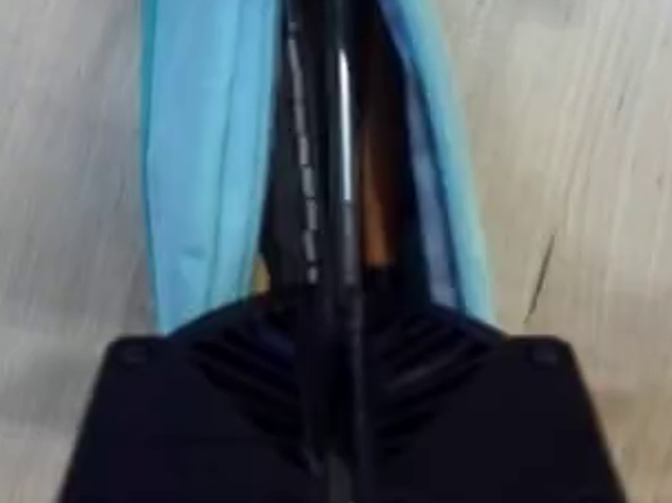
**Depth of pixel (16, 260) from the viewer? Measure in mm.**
265 mm

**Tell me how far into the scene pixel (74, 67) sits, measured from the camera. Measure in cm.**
27.0 cm

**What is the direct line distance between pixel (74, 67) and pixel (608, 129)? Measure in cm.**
19.1 cm

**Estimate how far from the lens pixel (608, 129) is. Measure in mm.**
298 mm

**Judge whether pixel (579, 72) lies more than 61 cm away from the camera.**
no

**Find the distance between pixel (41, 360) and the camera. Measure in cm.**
26.6 cm

